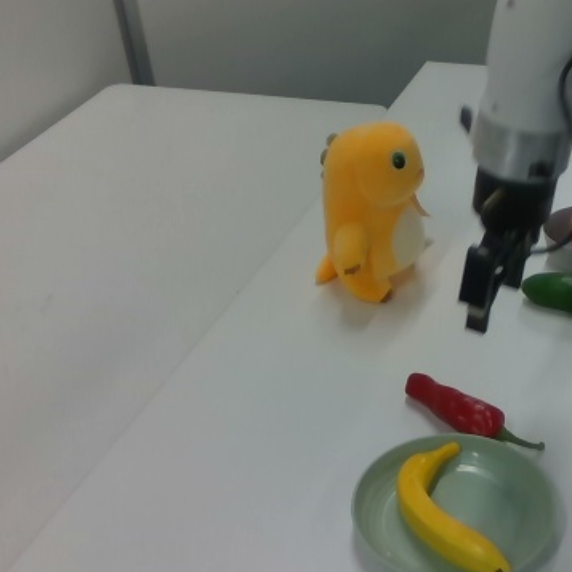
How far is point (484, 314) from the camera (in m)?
0.939
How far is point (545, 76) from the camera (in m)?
0.794
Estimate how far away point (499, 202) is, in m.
0.880
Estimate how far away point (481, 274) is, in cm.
89.5
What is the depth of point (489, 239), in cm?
90.8
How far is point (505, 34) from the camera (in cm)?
79.2
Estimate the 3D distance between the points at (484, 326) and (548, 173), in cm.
17.3
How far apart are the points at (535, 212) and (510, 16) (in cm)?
18.1
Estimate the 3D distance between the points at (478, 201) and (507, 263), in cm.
6.6
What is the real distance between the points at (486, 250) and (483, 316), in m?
0.078
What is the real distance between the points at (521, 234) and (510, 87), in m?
0.171
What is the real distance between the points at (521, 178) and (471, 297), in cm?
11.9
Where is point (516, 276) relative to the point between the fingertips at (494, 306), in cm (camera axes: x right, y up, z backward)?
2.6, 3.2, -2.0
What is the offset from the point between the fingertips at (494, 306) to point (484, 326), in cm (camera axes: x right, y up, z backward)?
-1.5, -2.0, 4.6
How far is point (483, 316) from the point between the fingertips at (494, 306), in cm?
5.7
